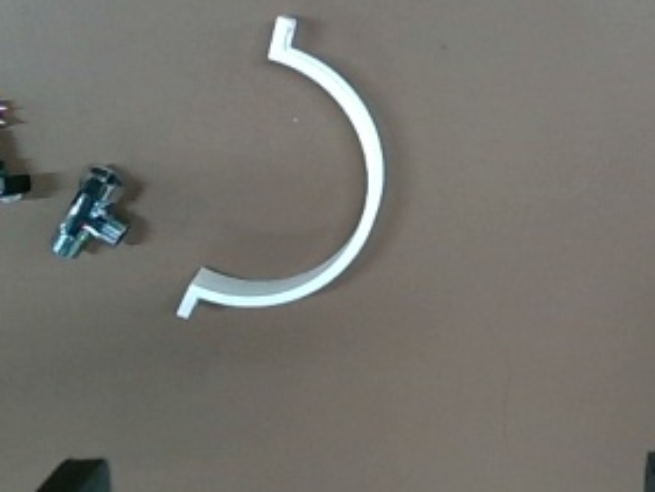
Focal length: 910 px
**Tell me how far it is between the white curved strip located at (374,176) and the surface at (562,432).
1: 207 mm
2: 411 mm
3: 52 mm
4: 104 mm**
1: 207 mm

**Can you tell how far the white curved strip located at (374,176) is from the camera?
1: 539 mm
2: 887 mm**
1: 539 mm

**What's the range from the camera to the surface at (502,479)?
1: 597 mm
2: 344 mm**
1: 597 mm

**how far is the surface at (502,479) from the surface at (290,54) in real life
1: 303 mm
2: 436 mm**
1: 303 mm

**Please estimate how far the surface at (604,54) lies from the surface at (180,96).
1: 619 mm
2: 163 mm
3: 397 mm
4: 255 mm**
4: 255 mm

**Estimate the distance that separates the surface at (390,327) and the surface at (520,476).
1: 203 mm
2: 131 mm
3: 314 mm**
2: 131 mm

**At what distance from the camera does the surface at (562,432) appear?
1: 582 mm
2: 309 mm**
1: 582 mm

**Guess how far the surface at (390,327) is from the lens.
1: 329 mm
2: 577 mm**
2: 577 mm

